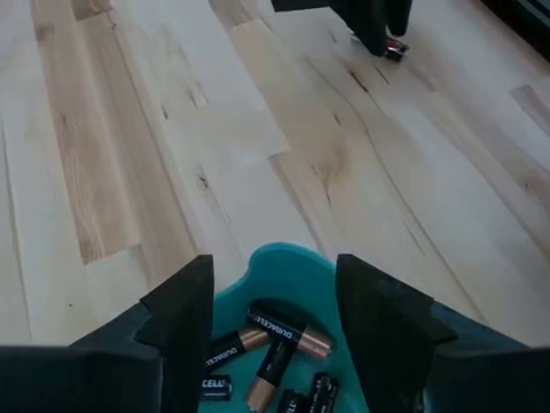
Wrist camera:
**Which lateral direction should the end effector move to line up with the teal bin at (291,274)?**
right

**Which lateral direction in the image, right or left, should the small dark battery at (217,389) be shifted to align with the gripper?**
right

**In the image, which vertical direction moves the gripper away from the teal bin at (291,274)?**
up

